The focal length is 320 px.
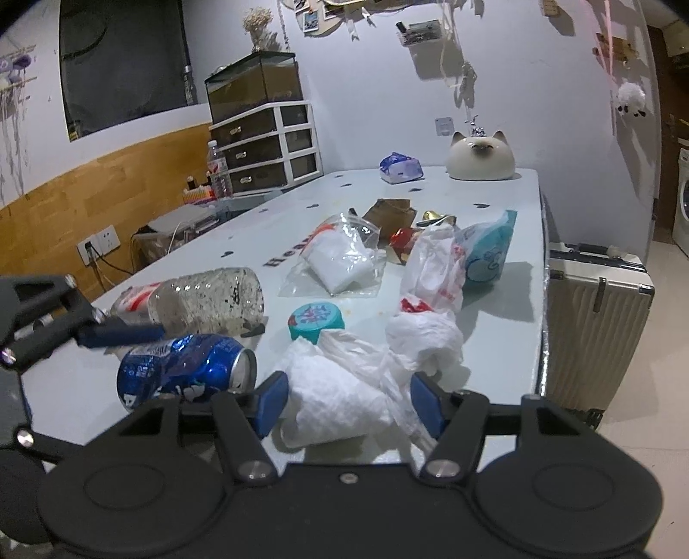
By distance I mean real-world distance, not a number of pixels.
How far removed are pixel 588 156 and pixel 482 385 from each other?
86.6 centimetres

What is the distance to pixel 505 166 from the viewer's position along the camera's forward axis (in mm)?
662

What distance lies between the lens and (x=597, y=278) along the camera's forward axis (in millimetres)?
633

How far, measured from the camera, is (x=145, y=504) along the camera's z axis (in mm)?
39

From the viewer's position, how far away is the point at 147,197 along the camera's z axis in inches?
41.61

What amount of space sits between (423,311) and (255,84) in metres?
1.013

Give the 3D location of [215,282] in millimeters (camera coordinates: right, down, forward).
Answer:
(-126, -16, 279)

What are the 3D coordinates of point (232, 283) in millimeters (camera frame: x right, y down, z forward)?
(-107, -14, 275)

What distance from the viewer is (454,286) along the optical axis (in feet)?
0.793

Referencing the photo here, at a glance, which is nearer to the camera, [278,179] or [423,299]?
[423,299]

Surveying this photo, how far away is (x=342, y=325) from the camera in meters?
0.286

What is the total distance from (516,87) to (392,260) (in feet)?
2.425

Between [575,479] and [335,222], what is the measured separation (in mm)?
379

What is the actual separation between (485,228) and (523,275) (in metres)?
0.097

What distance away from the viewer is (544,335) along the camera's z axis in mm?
229

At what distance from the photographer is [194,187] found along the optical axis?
1222 mm

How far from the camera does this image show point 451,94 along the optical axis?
77.7cm

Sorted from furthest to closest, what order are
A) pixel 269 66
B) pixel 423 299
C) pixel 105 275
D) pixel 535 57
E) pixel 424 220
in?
pixel 105 275
pixel 269 66
pixel 535 57
pixel 424 220
pixel 423 299

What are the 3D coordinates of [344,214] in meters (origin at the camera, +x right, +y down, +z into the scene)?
(-0.010, -0.110, 0.405)

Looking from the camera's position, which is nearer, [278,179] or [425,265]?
[425,265]

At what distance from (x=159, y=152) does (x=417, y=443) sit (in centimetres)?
140.7

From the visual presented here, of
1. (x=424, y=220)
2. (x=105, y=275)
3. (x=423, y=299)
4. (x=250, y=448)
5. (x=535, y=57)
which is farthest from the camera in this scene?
(x=105, y=275)
